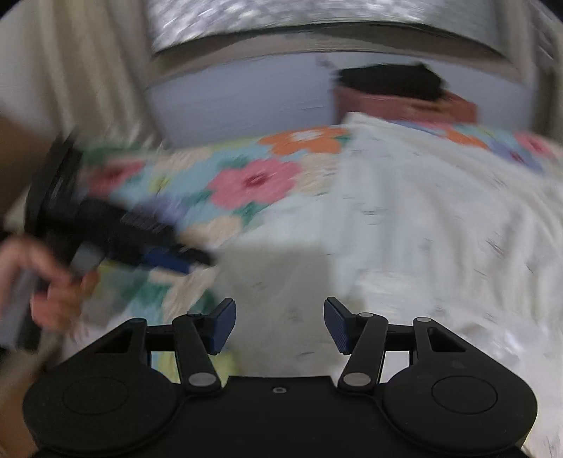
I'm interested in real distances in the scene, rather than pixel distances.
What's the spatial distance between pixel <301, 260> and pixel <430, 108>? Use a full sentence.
The real-world distance between pixel <301, 260> and pixel <430, 108> is approximately 641 millimetres.
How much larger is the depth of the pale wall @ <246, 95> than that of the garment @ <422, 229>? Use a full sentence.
The depth offset of the pale wall @ <246, 95> relative to the garment @ <422, 229> is 576 millimetres.
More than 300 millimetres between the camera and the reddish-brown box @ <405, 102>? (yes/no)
Yes.
